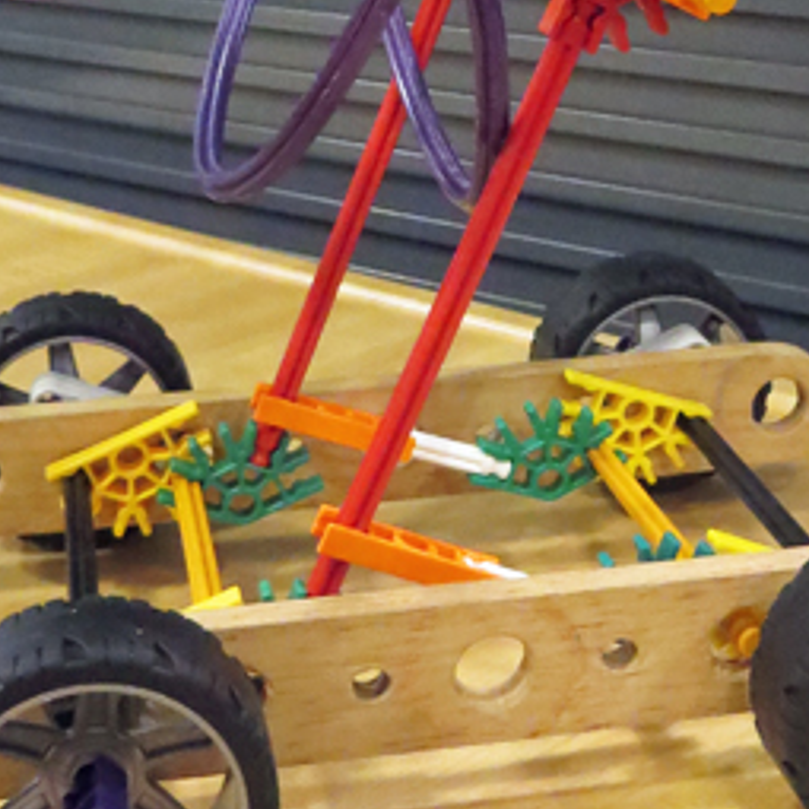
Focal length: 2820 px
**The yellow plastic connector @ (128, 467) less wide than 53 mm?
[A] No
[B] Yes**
B

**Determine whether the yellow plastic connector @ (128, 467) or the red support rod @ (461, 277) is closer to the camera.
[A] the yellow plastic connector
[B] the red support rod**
B

